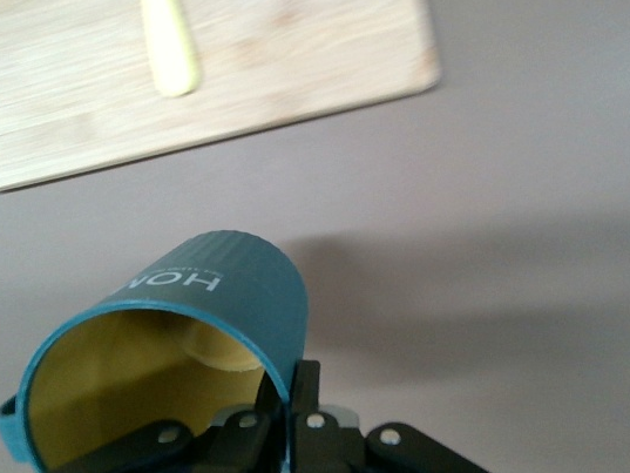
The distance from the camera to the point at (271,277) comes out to 17.4 centimeters.
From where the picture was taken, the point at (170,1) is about 28.7 centimeters away.
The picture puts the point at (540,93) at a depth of 27.9 centimeters.
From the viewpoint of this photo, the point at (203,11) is 28.7 centimeters away.
